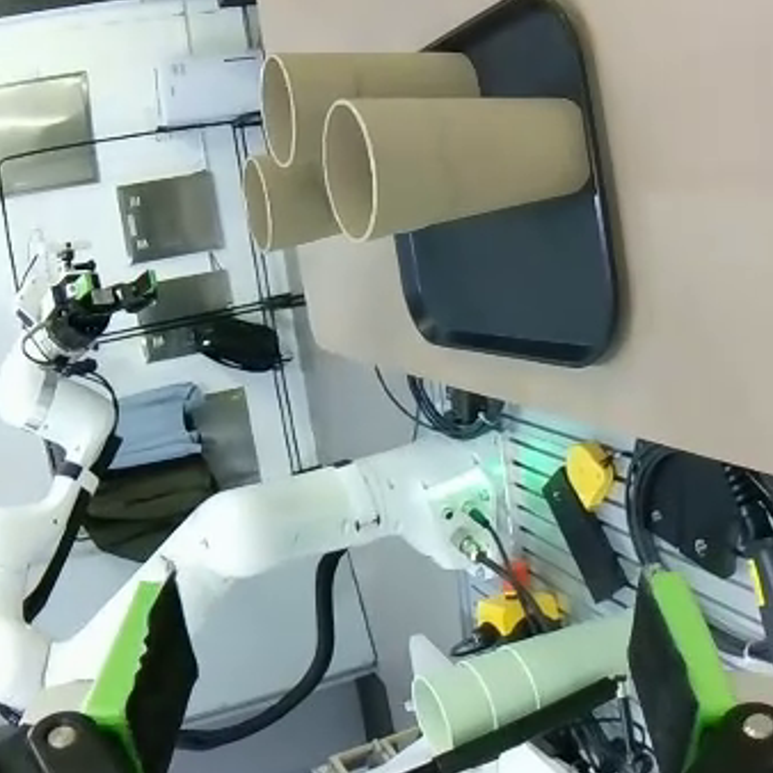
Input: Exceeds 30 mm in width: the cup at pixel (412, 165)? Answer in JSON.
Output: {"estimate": true}
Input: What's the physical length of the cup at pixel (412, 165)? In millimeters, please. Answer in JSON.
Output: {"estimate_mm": 171}
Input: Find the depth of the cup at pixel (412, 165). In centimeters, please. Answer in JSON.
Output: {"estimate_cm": 45.7}
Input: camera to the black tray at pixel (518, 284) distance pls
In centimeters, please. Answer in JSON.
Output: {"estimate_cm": 64.3}
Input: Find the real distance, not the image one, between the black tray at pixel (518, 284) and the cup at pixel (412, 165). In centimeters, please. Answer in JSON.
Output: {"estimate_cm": 21.1}
